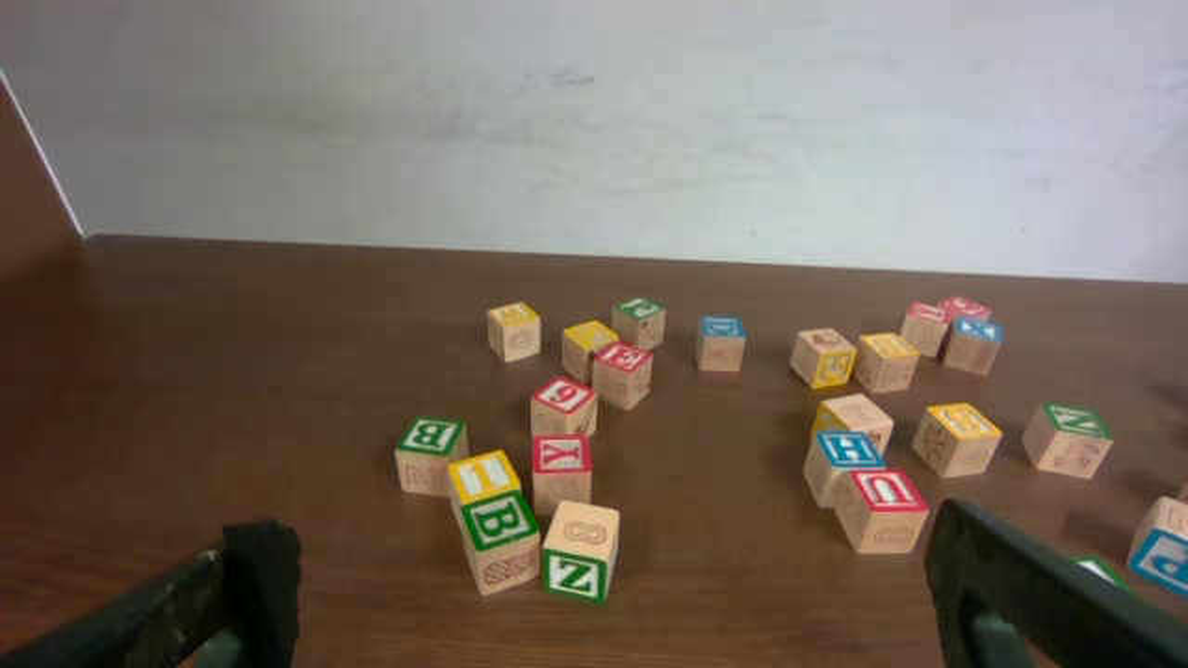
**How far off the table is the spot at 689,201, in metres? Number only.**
0.062

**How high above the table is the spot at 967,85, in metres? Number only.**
0.181

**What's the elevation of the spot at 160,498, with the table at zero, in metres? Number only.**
0.000

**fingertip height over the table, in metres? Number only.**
0.171

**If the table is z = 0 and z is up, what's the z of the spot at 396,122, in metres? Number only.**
0.127

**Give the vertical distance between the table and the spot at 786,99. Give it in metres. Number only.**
0.162

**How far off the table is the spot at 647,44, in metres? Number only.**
0.203

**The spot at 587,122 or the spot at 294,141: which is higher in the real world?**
spot at 587,122

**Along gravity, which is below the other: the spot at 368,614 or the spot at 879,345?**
spot at 368,614

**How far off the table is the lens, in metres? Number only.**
0.248

